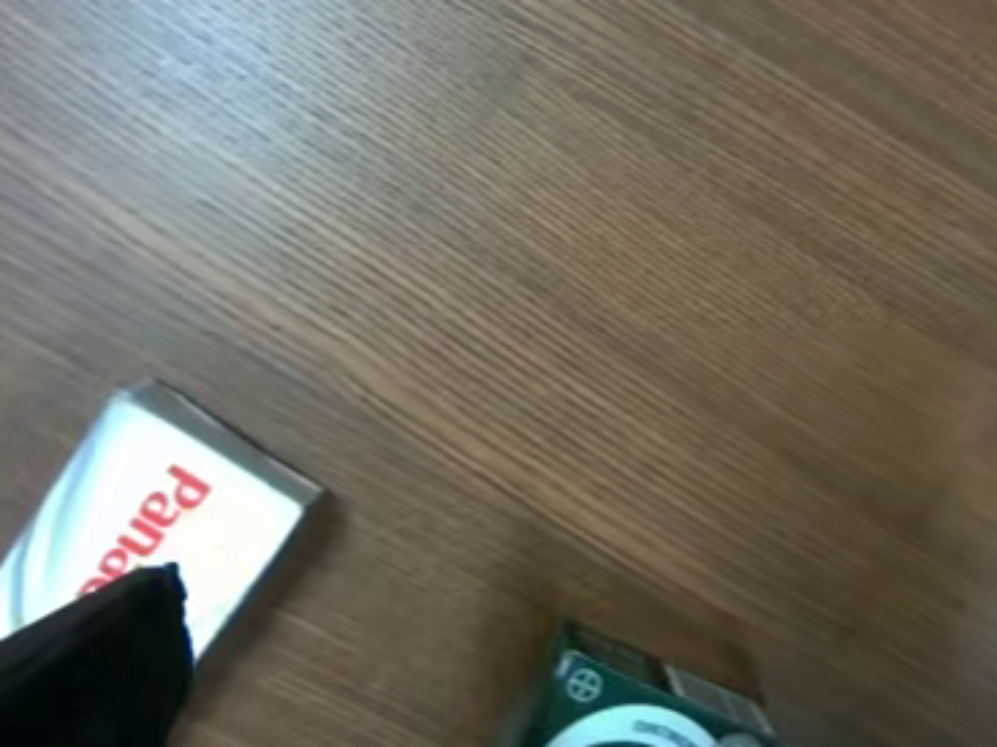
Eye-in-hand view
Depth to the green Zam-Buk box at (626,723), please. ~212 millimeters
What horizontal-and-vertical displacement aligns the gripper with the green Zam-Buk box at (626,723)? right by 2 millimeters / down by 113 millimeters
